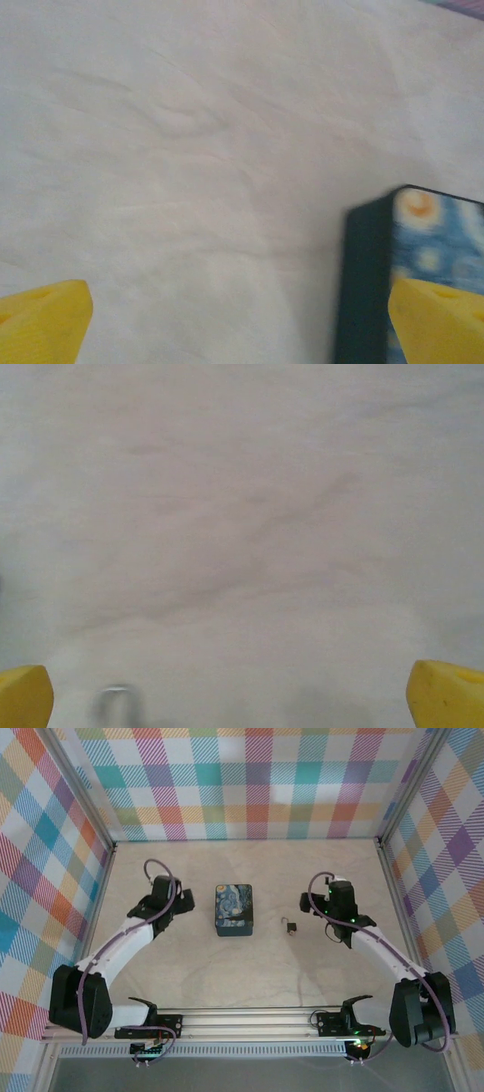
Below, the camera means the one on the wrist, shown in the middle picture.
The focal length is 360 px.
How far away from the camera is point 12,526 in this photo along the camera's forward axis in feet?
0.99

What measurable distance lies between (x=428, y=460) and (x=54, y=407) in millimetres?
355

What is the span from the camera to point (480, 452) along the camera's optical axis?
0.26 metres

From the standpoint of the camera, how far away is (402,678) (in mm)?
209

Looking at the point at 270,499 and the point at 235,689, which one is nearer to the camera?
the point at 235,689

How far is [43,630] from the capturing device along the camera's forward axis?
258 mm

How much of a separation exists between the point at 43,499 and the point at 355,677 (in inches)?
11.44

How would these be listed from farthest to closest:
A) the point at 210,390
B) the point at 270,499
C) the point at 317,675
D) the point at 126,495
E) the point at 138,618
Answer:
the point at 210,390
the point at 126,495
the point at 270,499
the point at 138,618
the point at 317,675

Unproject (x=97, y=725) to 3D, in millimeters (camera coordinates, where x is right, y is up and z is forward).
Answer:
(-93, -117, 224)

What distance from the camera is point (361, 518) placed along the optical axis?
0.25 meters

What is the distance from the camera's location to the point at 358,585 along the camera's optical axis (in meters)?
0.23

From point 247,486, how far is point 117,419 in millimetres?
155

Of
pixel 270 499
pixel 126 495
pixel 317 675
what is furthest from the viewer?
pixel 126 495

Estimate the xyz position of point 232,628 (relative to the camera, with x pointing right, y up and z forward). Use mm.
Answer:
(-6, -55, 237)

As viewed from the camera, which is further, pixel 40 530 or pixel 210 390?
pixel 210 390

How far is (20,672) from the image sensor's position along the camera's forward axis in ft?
0.27

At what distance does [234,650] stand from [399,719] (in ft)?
0.33

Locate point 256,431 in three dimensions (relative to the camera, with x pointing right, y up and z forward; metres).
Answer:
(0.012, 0.097, 0.302)

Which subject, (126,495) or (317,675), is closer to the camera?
(317,675)

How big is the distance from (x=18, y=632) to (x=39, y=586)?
0.123ft

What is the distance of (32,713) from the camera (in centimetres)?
8.3

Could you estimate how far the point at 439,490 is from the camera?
0.832 feet

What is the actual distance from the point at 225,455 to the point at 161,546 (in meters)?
0.09
